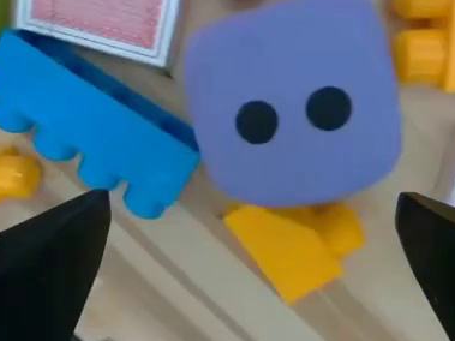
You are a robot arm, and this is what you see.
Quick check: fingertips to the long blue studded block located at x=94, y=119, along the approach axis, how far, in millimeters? Roughly 110 mm ahead of the tips.
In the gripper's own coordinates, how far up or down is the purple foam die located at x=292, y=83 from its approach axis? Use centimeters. Move 2.4 cm up.
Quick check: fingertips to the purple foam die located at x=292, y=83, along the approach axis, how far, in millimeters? Roughly 49 mm ahead of the tips.
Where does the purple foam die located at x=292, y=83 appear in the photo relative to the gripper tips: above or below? The purple foam die located at x=292, y=83 appears above the gripper tips in the photo.
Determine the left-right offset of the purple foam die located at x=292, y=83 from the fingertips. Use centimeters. That's 1.7 cm right.
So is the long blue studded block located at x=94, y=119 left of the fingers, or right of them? Easy: left.
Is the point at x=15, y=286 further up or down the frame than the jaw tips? The point at x=15, y=286 is further down in the frame.
